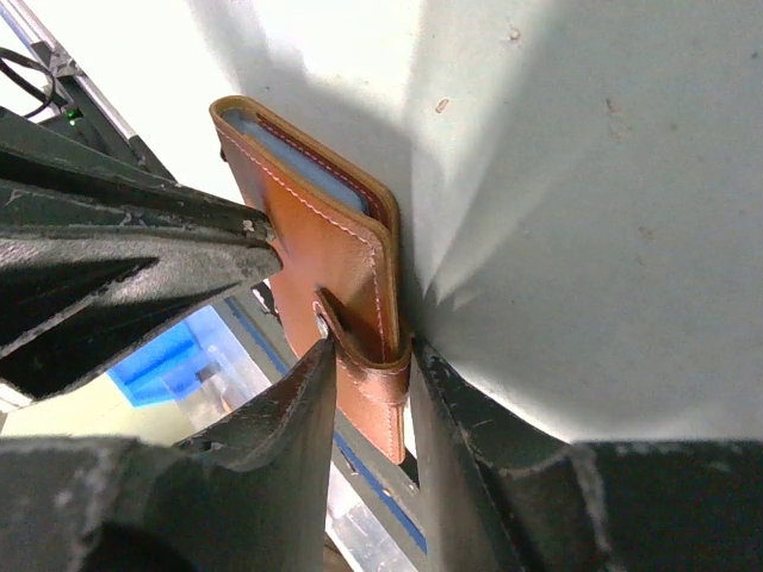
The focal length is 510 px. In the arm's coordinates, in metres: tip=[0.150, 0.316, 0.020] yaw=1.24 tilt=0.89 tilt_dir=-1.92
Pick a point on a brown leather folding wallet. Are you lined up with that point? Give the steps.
Brown leather folding wallet: pixel (330, 207)
Where the gripper would land if lowered straight down: (373, 347)
Offset right in the image ~ -0.011 m
Offset up in the image ~ 0.048 m
Image right, in the arm's axes = (cos(yaw), sin(yaw)) = (cos(1.24), sin(1.24)) = (0.325, 0.946)
Image up, in the arm's axes = (-sin(yaw), cos(yaw)) = (-0.946, 0.325)
Move = offset right * image right + offset up * image up = -0.011 * (0.325, 0.946) + 0.048 * (-0.946, 0.325) = (-0.049, 0.005) m
Goal = tip + move = (0.150, 0.316) + (-0.049, 0.005) = (0.101, 0.321) m
Length of the move = sqrt((-0.049)**2 + 0.005**2) = 0.049 m
Lined up (within 0.02 m)? 0.049 >= 0.02, so no
